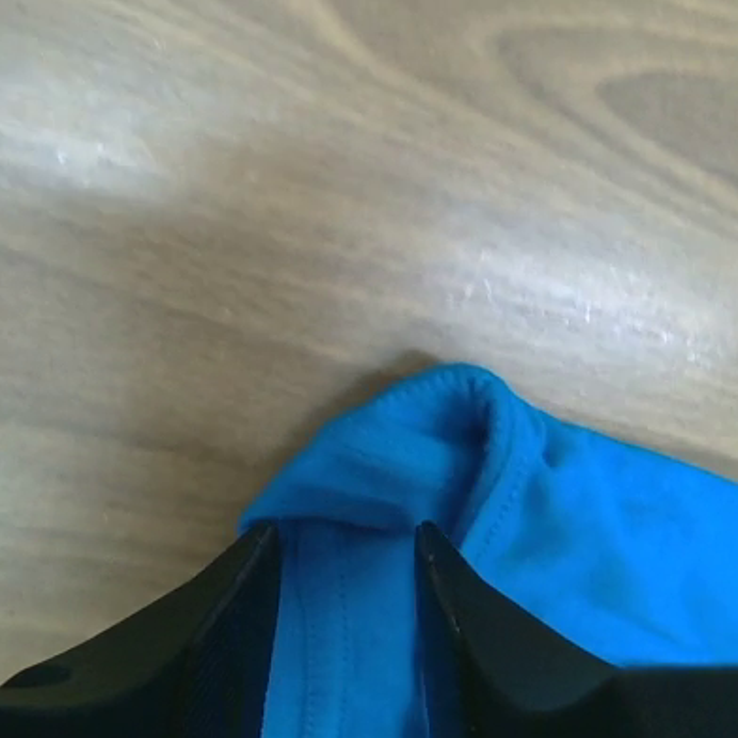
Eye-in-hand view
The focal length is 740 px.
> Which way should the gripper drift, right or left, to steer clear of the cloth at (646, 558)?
left
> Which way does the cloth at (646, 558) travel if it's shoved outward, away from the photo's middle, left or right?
right
